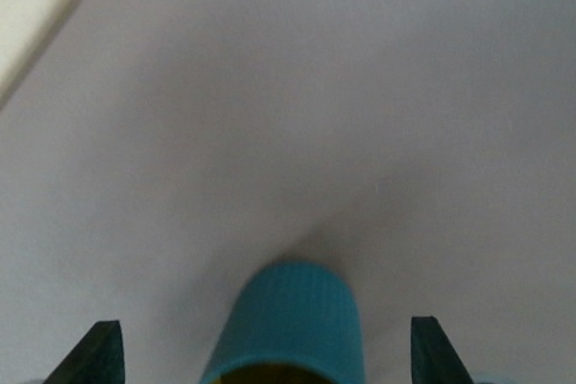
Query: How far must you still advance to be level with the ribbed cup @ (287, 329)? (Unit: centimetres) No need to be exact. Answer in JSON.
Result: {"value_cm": 6}
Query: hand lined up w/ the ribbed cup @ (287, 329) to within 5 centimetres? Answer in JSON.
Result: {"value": true}
